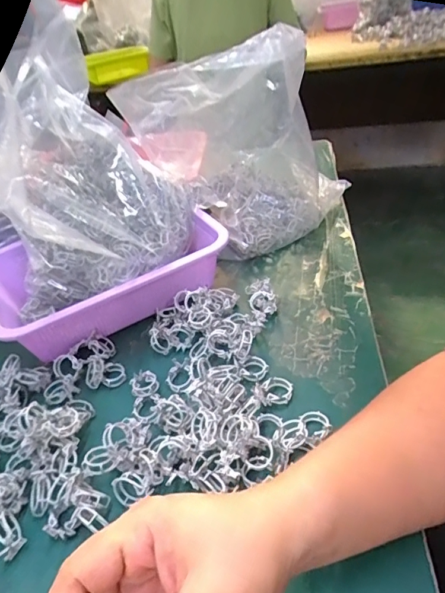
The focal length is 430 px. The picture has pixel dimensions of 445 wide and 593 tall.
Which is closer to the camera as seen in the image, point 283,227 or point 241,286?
point 241,286

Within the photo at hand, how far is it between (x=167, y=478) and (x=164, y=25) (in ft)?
3.949

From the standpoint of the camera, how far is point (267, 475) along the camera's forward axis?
32.4 centimetres

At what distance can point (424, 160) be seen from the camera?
2.361 meters

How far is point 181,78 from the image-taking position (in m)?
0.469

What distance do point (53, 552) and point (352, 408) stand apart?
0.837 ft

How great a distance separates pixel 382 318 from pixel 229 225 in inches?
42.68

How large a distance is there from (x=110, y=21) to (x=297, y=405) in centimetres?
170.9

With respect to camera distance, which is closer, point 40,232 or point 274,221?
point 40,232

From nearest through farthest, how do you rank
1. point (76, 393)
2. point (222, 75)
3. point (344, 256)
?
point (76, 393), point (222, 75), point (344, 256)

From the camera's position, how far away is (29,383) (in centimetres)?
42.9

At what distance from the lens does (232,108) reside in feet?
1.518

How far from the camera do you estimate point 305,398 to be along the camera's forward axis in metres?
0.382

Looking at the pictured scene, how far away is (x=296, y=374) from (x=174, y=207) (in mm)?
230

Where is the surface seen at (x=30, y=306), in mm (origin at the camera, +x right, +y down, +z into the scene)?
(-206, 10, 464)

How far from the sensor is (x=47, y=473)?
342mm

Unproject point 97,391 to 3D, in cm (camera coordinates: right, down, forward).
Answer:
(-12.2, 9.3, 42.1)

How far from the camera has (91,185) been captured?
0.473 m

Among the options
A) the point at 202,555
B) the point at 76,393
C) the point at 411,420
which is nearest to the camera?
the point at 202,555

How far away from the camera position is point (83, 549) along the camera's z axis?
0.192m

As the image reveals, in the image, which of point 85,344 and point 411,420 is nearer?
point 411,420

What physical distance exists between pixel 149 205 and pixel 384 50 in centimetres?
96.8

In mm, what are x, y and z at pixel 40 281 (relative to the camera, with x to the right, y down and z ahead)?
(-198, -16, 470)
